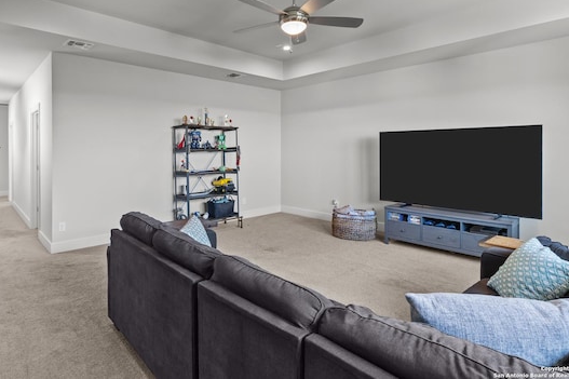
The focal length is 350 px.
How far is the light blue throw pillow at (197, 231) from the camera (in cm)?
263.1
